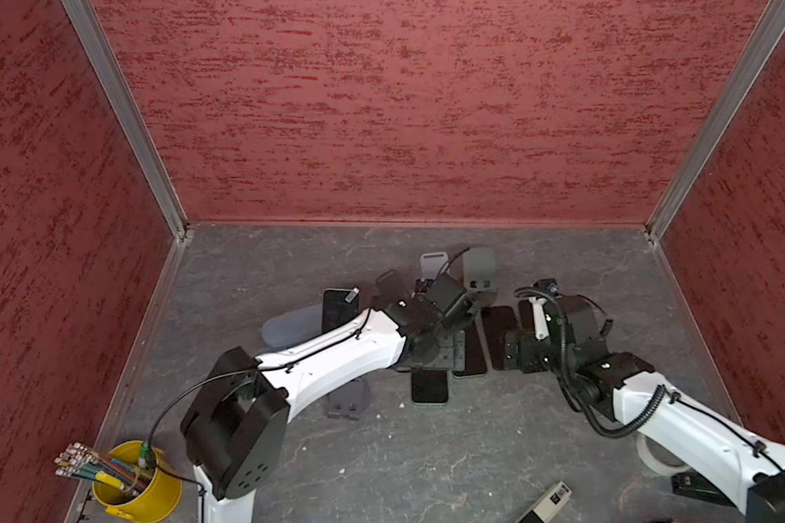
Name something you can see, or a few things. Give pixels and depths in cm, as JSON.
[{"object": "bundle of coloured pens", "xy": [76, 459], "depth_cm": 69.7}]
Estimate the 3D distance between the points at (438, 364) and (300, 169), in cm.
58.5
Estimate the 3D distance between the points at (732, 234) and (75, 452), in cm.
121.1
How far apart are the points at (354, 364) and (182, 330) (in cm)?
62.4
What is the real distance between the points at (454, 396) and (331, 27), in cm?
70.9
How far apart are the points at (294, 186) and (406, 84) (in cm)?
36.7
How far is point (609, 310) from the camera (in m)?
1.088
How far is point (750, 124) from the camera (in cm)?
95.2
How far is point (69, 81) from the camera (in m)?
0.854
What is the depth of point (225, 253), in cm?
118.3
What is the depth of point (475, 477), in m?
0.860
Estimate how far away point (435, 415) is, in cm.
92.8
